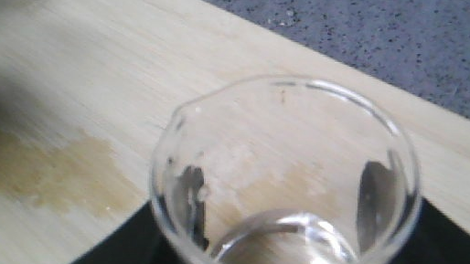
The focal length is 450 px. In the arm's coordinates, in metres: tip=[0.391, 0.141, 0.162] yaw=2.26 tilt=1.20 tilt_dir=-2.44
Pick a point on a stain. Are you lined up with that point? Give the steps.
Stain: at (55, 174)
Spot straight below the gripper: (292, 231)
Offset right in the picture: about -0.080 m
Offset up in the picture: about 0.028 m
Picture right, in the arm's axes = (cos(yaw), sin(yaw)) = (cos(2.26), sin(2.26)) = (-0.636, 0.772)
Picture up, in the arm's axes = (-sin(yaw), cos(yaw)) = (-0.772, -0.636)
Move = offset right * picture right + offset up * picture up = -0.080 * (-0.636, 0.772) + 0.028 * (-0.772, -0.636) = (0.029, -0.080) m
Target = tip + move = (0.391, 0.141) + (0.029, -0.080) = (0.420, 0.061) m
Length of the move = sqrt(0.029^2 + (-0.080)^2) = 0.085 m
Lined up (within 0.02 m)? 0.085 >= 0.02, so no
